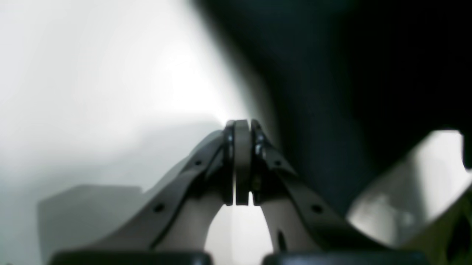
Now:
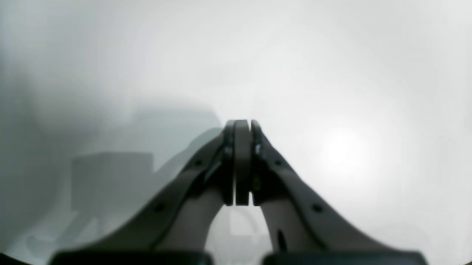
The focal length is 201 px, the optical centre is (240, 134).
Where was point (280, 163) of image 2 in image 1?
on the gripper
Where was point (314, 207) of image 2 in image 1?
on the gripper
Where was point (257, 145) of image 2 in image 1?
on the gripper
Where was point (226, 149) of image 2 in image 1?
on the gripper
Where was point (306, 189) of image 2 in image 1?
on the gripper
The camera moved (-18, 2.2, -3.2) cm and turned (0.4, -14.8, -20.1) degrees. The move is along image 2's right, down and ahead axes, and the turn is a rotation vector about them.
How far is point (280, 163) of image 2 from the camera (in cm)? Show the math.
Same point in image 1: it moves with the camera, so can't triangulate
Estimated depth ≈ 8.7 cm
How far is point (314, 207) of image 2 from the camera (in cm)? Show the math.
Same point in image 1: it moves with the camera, so can't triangulate
Estimated depth ≈ 6.5 cm
